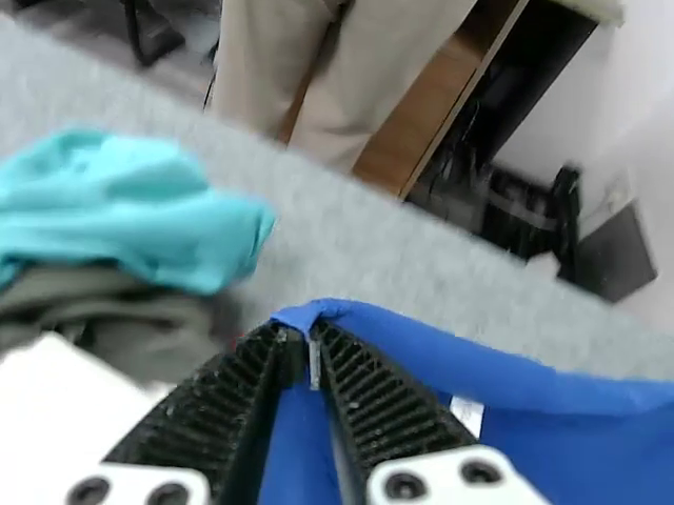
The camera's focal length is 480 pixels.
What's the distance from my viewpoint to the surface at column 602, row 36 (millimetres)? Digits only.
1123

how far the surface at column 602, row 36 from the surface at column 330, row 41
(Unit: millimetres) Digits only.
804

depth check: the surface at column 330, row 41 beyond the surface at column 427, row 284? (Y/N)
Y

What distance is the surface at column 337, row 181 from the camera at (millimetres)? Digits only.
425

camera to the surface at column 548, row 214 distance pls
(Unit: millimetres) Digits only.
1379

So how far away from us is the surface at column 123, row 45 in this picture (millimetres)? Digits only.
1446

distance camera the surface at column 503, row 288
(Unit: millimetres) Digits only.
384

